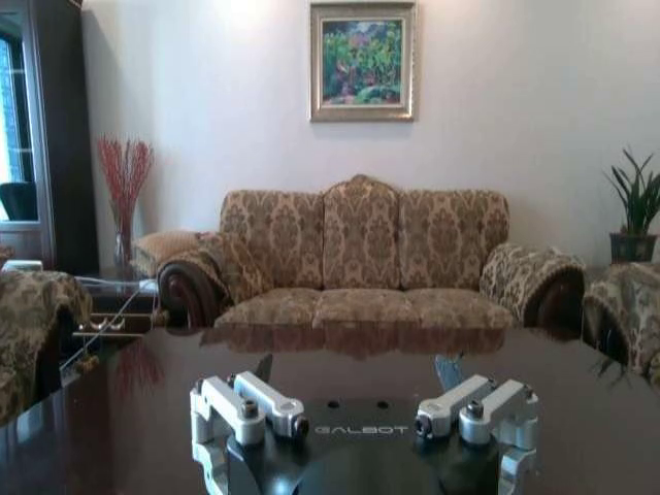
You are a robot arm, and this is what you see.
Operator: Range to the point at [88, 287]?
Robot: 208.3 centimeters
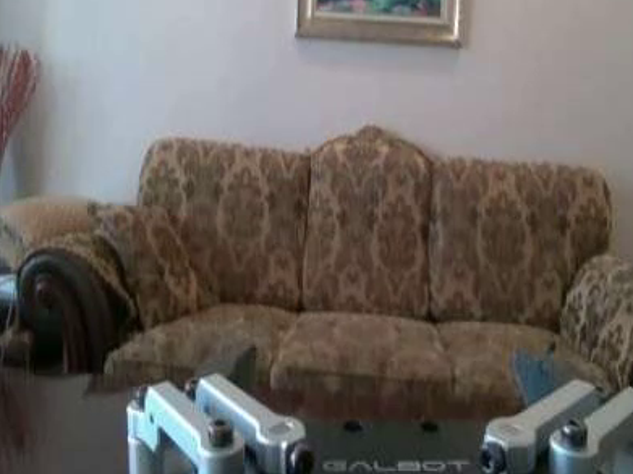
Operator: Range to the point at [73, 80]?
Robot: 266.8 centimeters
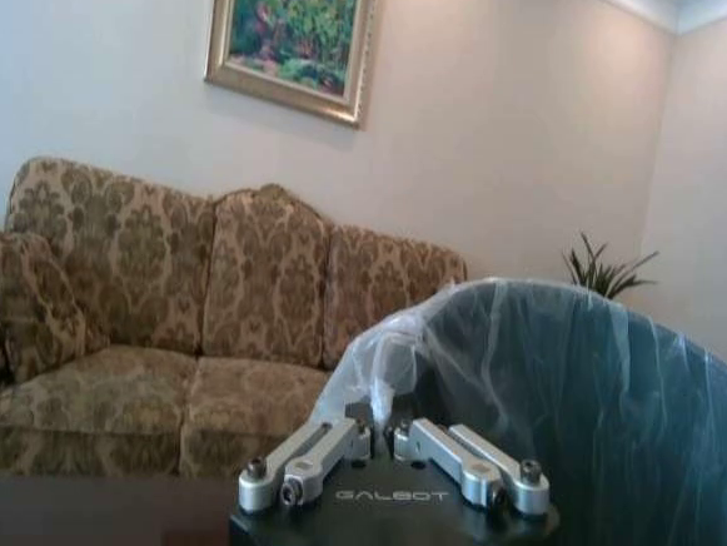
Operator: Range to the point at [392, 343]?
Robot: 25.0 centimeters
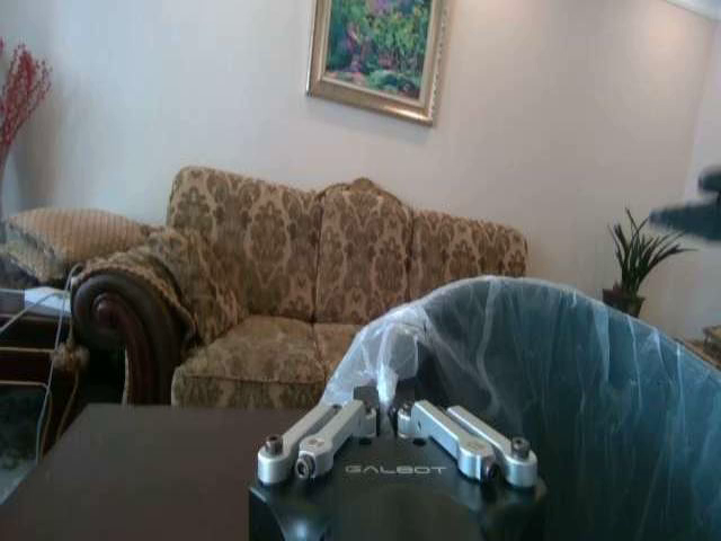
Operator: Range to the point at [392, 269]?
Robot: 204.0 centimeters
